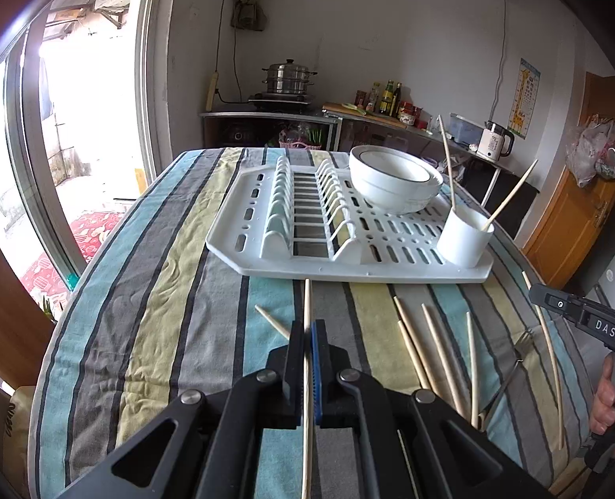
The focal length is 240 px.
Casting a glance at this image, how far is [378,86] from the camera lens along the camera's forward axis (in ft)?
4.189

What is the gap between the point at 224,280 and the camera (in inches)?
9.24

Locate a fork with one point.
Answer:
(512, 368)

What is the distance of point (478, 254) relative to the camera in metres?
0.263

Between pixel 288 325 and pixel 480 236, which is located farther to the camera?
pixel 480 236

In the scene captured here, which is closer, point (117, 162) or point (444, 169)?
point (117, 162)

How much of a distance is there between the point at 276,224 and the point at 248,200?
0.106 metres

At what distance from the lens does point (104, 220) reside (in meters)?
1.369

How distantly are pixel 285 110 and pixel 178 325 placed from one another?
1210 mm

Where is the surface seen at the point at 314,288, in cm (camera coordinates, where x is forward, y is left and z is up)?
(24.0, -0.7, -3.9)

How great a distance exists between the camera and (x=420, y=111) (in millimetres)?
1322

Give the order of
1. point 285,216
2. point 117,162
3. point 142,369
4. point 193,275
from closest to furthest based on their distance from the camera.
point 142,369, point 193,275, point 285,216, point 117,162

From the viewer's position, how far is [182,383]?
148 millimetres

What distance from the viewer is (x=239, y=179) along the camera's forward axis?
40.1 cm

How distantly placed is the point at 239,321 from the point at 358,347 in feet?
0.349

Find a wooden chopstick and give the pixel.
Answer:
(307, 305)

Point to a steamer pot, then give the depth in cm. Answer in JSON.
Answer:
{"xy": [288, 77], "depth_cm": 108.2}

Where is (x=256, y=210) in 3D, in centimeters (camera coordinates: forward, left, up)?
(32.6, 6.9, 5.4)

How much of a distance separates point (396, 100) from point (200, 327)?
165.9cm

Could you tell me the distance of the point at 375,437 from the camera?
45mm

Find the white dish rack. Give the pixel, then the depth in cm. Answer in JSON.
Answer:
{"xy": [350, 265], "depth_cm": 25.9}
